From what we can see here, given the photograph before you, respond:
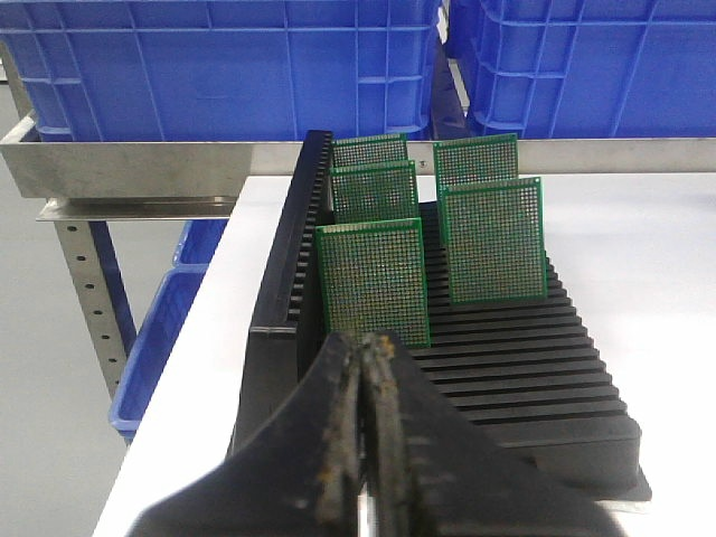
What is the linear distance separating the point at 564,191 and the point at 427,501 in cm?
53.4

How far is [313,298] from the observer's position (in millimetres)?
288

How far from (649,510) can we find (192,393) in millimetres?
248

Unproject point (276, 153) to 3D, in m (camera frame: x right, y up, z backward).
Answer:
(-0.087, 0.095, -0.581)

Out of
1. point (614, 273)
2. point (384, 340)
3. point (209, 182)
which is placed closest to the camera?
point (384, 340)

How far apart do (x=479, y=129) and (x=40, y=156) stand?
0.464 meters

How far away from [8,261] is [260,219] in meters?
1.699

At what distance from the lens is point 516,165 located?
40.0 centimetres

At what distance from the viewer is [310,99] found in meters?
0.552

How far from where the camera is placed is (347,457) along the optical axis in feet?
0.277

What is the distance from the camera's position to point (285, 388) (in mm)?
236

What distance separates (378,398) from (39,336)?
1.664 metres

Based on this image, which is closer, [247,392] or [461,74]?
[247,392]

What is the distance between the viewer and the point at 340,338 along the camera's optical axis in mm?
121

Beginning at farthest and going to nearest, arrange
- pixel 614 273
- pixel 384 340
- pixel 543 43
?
1. pixel 543 43
2. pixel 614 273
3. pixel 384 340

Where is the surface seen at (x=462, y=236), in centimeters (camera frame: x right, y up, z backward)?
(6.5, 0.4, -34.3)

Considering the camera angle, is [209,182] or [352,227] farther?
[209,182]

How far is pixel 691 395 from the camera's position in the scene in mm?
322

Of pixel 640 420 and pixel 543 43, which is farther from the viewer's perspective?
pixel 543 43

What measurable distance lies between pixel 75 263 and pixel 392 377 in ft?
2.679

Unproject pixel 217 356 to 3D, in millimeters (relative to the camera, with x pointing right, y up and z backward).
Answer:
(-91, -72, -354)

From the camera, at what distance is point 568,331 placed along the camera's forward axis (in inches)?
12.51

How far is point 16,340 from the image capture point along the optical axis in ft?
4.882
